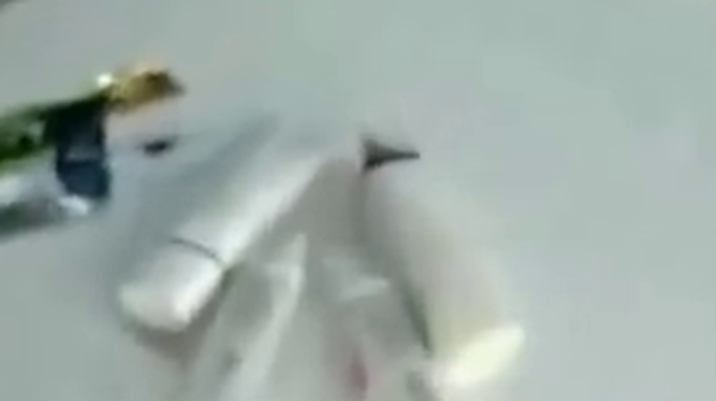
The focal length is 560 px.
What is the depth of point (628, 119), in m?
0.393
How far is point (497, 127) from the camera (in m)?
0.383
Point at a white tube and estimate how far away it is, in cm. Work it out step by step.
Position in the image: (247, 328)
Opposite edges: (209, 322), (276, 352)
Apparent span = √((276 − 209)² + (352 − 322)²) = 73 px
Physical span ≈ 3.2 cm
Distance from the camera = focal length × physical span ÷ apparent span = 560 × 3.2 ÷ 73 = 24.5 cm
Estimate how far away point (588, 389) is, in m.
0.226
